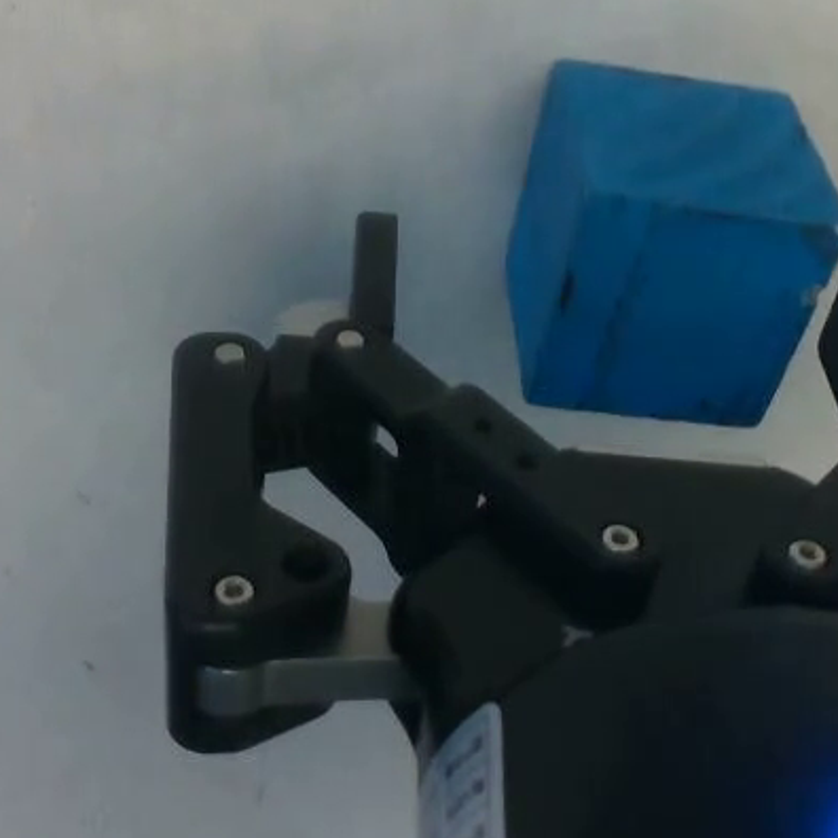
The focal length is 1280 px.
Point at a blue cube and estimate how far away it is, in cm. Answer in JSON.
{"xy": [682, 227], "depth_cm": 22.3}
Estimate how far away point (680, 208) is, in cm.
22.0
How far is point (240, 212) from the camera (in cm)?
27.6
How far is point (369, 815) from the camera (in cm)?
44.1
